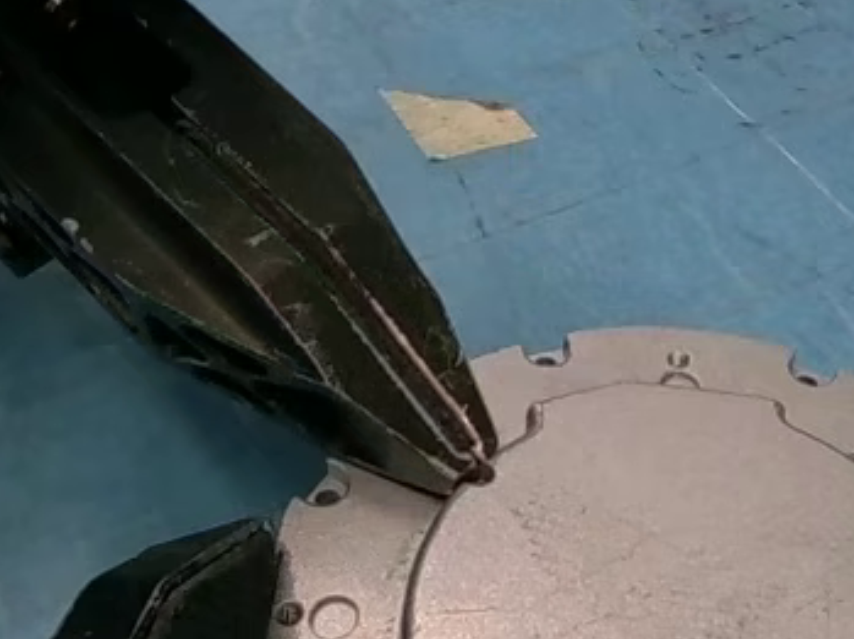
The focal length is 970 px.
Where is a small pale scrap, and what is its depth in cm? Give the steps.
Pixel: (453, 123)
Edge pixels: (401, 124), (530, 139)
Span in pixels = sqrt((530 - 401)^2 + (139 - 124)^2) = 130 px
True span ≈ 2.8 cm
Depth = focal length * true span / span in pixels = 970 * 2.8 / 130 = 20.9 cm
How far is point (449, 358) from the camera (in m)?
0.105
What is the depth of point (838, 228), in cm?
19.0
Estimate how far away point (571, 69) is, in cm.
22.3
